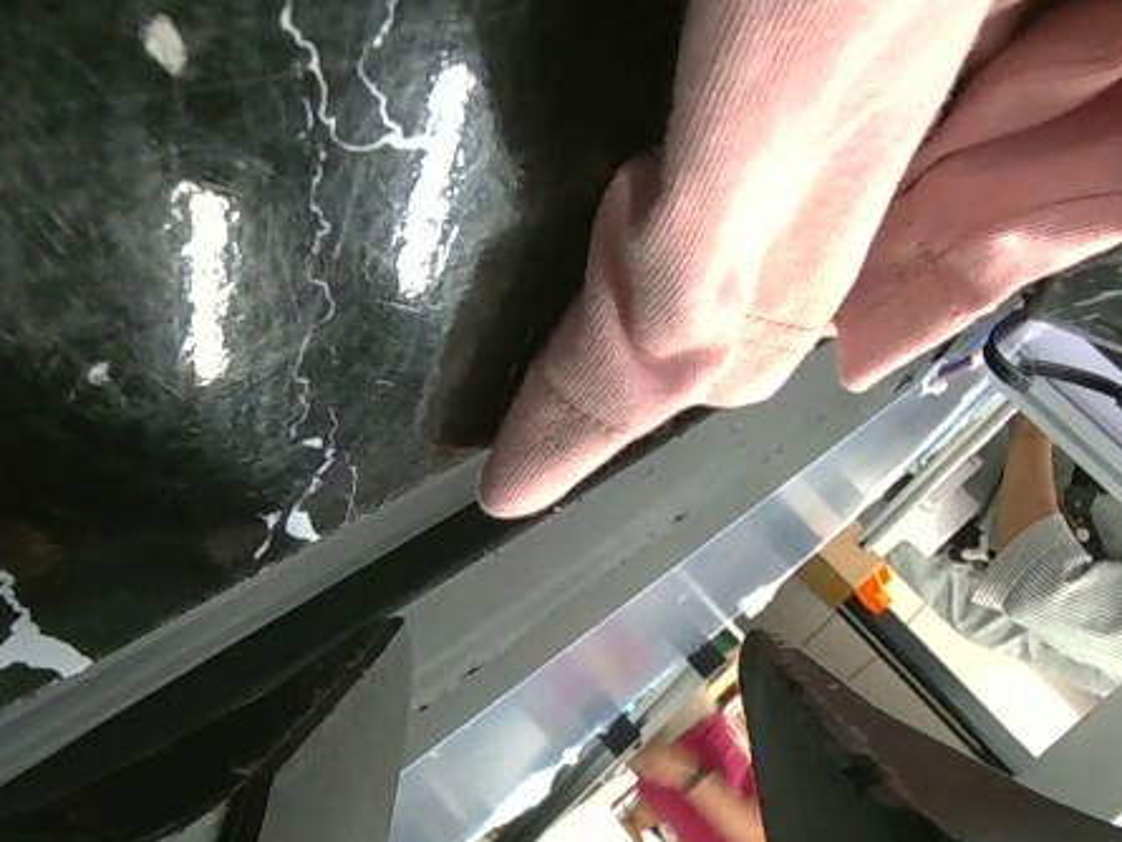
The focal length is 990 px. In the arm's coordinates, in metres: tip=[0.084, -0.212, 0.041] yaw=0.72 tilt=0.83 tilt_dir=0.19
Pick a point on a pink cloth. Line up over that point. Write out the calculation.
Pink cloth: pixel (805, 76)
Going straight down, the gripper lands at: (467, 524)
Offset right in the image ≈ 0.041 m
Offset up in the image ≈ 0.074 m
Image right, in the arm's axes = (cos(yaw), sin(yaw)) = (cos(0.72), sin(0.72)) = (0.752, 0.659)
Image up, in the arm's axes = (-sin(yaw), cos(yaw)) = (-0.659, 0.752)
Move = offset right × image right + offset up × image up = 0.041 × (0.752, 0.659) + 0.074 × (-0.659, 0.752) = (-0.018, 0.083) m
Target = tip + move = (0.084, -0.212) + (-0.018, 0.083) = (0.066, -0.129) m
Distance to move = √((-0.018)² + 0.083²) = 0.085 m
Lined up already (within 0.02 m)? 0.085 ≥ 0.02, so no
